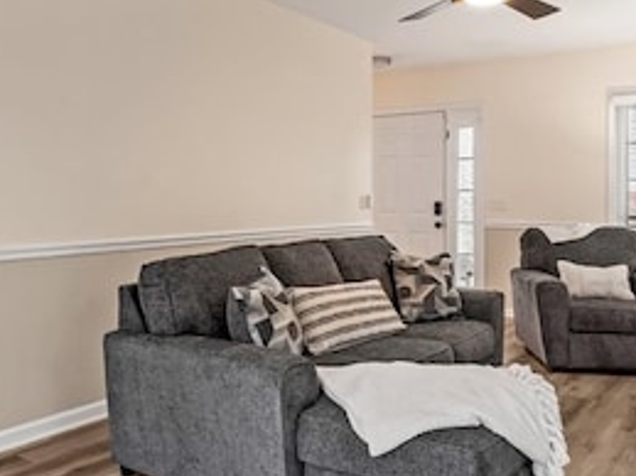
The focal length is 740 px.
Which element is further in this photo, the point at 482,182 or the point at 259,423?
the point at 482,182

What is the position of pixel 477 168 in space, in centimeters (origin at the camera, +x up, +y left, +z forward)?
(70, -154, 730)

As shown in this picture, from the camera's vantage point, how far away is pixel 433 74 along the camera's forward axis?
756cm

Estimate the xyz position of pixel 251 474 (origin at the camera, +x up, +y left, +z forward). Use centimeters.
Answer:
(-85, 25, 270)

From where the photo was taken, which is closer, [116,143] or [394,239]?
[116,143]

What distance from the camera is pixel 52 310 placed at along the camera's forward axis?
367 cm

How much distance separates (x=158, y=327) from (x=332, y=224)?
293cm

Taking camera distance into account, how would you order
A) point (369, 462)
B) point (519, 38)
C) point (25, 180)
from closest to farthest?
point (369, 462)
point (25, 180)
point (519, 38)

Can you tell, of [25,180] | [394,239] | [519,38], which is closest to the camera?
[25,180]

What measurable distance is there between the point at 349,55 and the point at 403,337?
309 cm

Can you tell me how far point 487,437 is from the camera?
2.39 meters

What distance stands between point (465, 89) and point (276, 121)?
2762 mm

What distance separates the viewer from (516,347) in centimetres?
573

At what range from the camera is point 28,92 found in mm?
3485

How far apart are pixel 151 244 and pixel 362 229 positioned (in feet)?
8.03

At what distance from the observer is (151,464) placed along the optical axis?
3.05 m

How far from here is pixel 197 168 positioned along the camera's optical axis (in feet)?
15.0

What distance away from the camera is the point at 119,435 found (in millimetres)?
3147

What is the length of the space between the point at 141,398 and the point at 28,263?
1.00 metres

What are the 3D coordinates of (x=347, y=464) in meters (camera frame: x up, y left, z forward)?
(-0.75, -0.09, 2.50)

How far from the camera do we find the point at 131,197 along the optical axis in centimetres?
411

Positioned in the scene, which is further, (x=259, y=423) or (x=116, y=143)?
(x=116, y=143)

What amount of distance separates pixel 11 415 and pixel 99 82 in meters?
1.76
